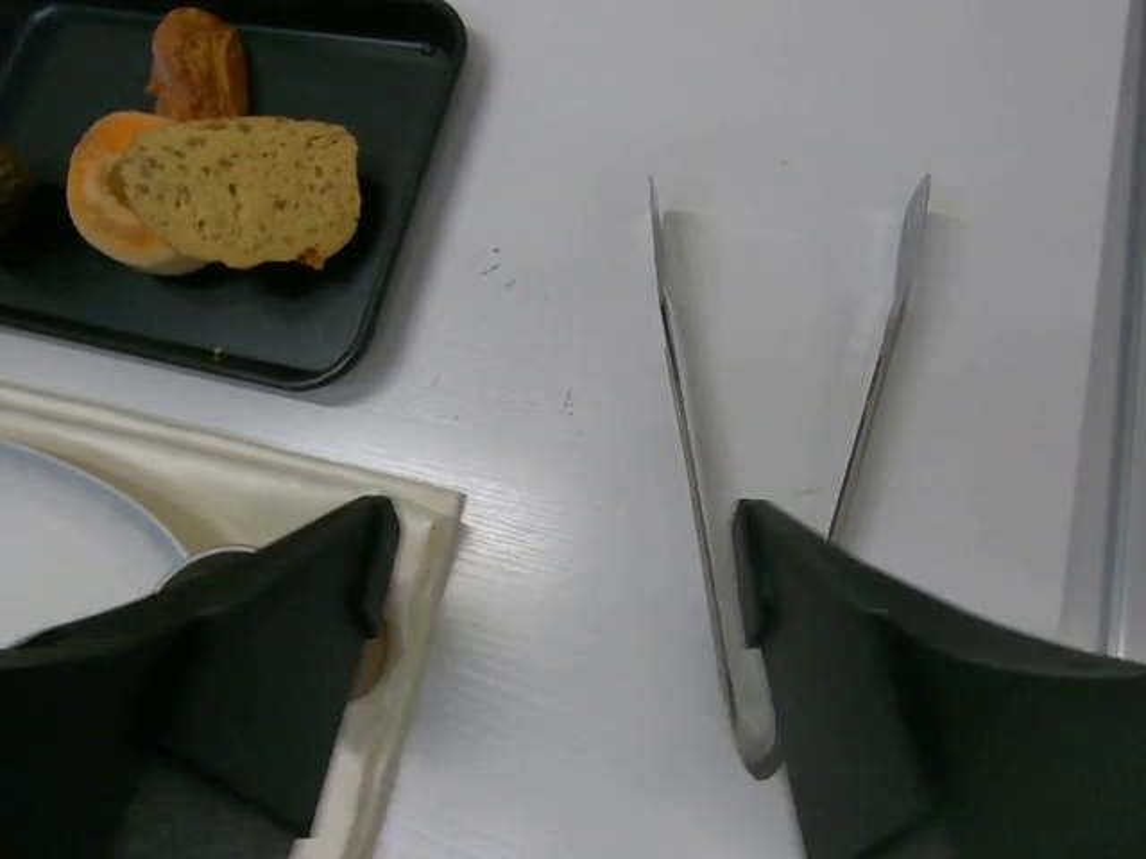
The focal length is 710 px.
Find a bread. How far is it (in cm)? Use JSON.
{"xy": [248, 192], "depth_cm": 35.2}
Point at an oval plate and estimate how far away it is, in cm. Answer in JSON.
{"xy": [85, 550], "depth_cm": 35.6}
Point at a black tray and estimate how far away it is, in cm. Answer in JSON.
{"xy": [371, 67], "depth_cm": 41.7}
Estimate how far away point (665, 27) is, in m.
0.393
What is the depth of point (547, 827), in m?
0.305
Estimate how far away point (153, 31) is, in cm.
44.9
